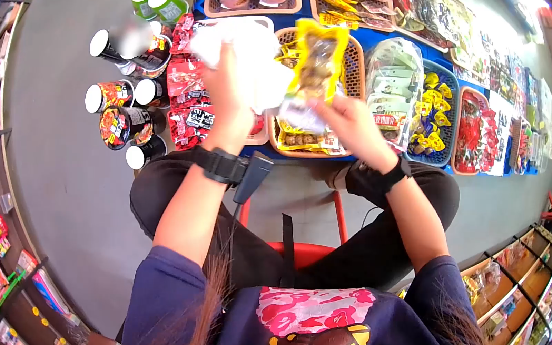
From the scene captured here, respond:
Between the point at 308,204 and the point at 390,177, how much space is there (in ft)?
1.947

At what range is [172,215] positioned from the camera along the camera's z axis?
0.234 m

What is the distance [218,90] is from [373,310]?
31.3cm

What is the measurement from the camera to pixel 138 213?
0.261m

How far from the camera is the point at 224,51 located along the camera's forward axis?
0.214 m

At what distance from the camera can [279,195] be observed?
814 mm

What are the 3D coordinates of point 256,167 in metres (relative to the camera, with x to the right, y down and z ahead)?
(-0.025, -0.006, 0.270)

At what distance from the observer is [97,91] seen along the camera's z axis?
0.322m

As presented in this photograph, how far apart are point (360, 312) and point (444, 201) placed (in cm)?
24.5

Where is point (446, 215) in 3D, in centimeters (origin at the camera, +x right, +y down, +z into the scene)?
(31.0, 7.5, 28.8)

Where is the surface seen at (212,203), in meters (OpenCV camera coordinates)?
(-0.079, 0.038, 0.252)

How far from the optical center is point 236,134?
0.241 meters

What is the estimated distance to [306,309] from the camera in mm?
228

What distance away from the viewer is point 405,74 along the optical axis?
0.457m

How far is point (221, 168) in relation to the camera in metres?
0.236
